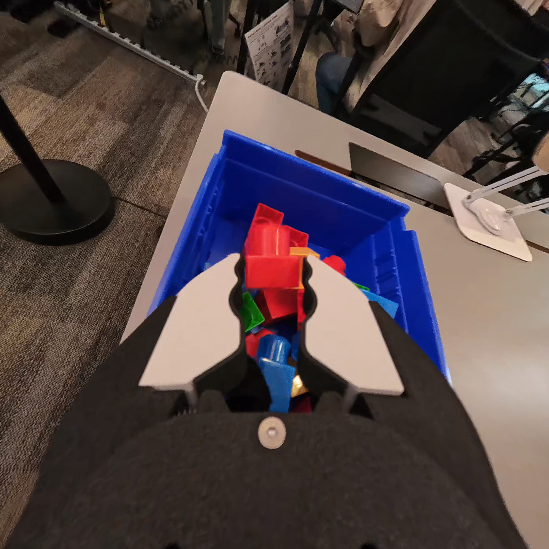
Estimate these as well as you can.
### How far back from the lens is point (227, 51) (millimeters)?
1906 mm

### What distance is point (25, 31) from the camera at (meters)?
1.281 m

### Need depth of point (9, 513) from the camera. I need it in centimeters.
59.7 cm

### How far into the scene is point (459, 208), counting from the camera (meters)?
0.513 m

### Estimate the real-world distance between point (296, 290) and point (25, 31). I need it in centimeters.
222.2 cm

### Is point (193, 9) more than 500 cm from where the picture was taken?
nope

